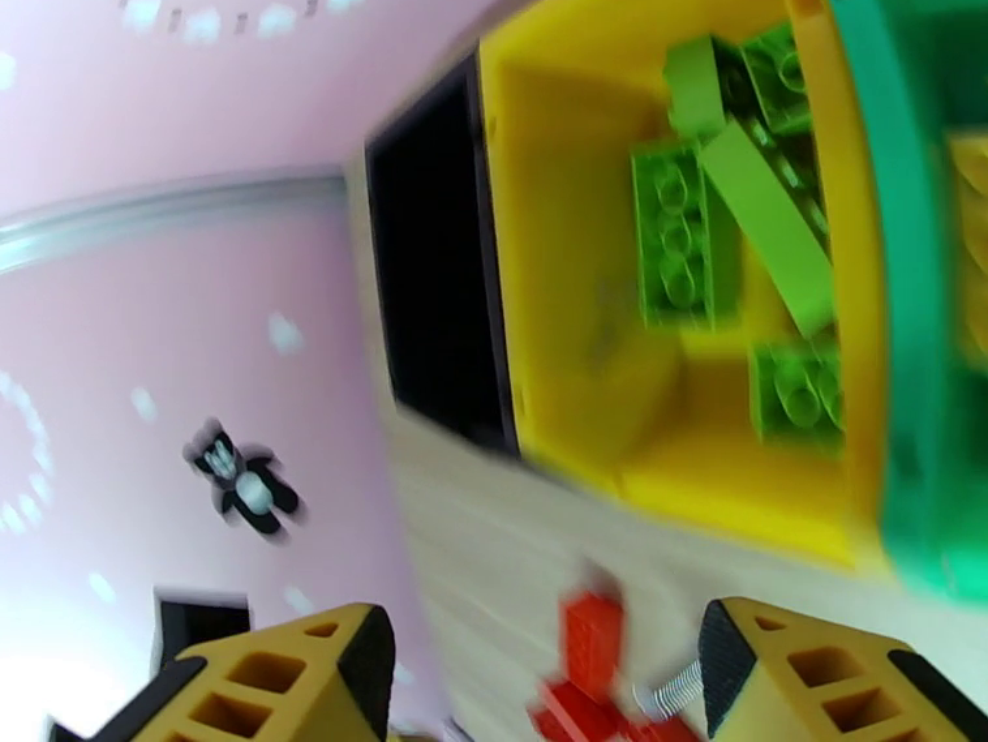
Which is it in the photo: is the green bin near (x=900, y=341) to the left or to the right of the black bin near (x=430, y=236)? right
The black bin near (x=430, y=236) is fixed in place. Closer to the camera or farther from it: which way does the green bin near (x=900, y=341) have to go to reach it? farther
Toward the green bin near (x=900, y=341): must the yellow bin near (x=561, y=210) shift left or right in the frame? right
Suppose the green bin near (x=900, y=341) doesn't move. Would the yellow bin near (x=561, y=210) have to travel farther from the camera or closer to the camera to reach it? closer
